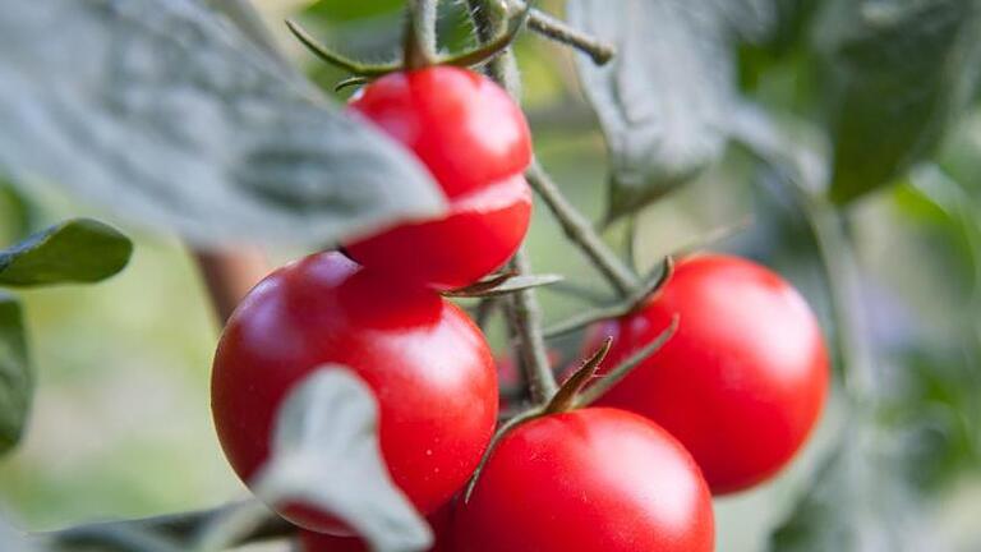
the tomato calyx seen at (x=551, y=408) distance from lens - 252 mm
